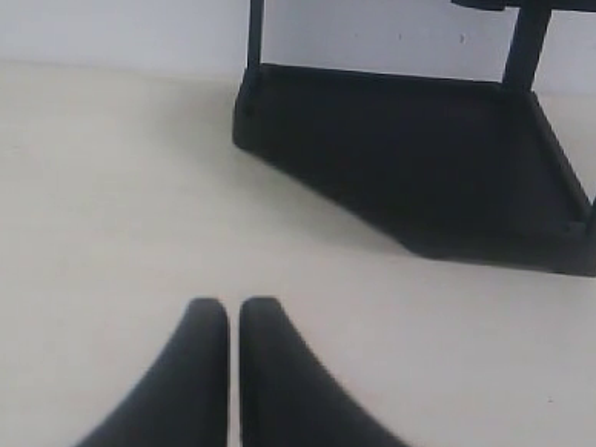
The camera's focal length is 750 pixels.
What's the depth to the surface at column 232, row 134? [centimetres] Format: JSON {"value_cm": 58.6}
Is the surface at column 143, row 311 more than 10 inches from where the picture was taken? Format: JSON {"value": true}
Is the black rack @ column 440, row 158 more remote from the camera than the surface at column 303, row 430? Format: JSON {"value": true}
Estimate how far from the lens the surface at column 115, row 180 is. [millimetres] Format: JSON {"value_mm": 524}
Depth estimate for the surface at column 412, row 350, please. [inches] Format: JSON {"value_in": 15.9}
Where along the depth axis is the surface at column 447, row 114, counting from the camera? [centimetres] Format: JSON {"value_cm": 61.1}
